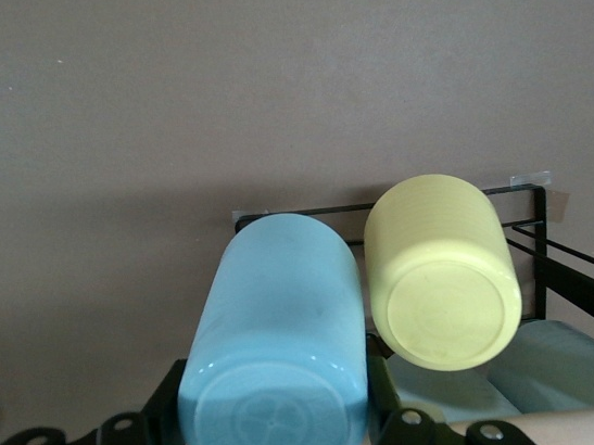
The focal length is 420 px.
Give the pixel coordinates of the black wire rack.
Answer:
[540, 237]

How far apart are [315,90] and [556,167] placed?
0.19 meters

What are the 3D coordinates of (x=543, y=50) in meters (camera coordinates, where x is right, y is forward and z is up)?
(0.175, 0.289, 0.122)

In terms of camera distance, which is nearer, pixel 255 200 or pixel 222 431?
pixel 222 431

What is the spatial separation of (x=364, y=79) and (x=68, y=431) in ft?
1.20

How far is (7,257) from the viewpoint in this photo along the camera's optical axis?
0.32 m

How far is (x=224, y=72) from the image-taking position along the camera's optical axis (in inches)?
11.48

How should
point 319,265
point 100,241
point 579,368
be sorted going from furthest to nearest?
point 100,241, point 579,368, point 319,265

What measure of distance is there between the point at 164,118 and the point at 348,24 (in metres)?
0.14

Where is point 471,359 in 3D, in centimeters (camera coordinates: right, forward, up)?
(6.9, 16.4, -5.4)

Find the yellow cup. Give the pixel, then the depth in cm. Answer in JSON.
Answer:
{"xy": [445, 278], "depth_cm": 15.6}

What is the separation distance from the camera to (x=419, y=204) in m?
0.19

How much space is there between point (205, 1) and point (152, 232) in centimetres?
16.7

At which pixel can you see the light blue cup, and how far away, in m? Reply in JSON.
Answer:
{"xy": [277, 344], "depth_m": 0.118}

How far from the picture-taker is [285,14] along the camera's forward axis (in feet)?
0.93

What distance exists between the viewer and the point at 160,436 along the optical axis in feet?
0.40

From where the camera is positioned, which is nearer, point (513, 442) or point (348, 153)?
point (513, 442)

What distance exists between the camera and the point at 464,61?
291mm

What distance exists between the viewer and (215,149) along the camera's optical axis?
0.995 feet

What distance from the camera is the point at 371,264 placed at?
0.18m
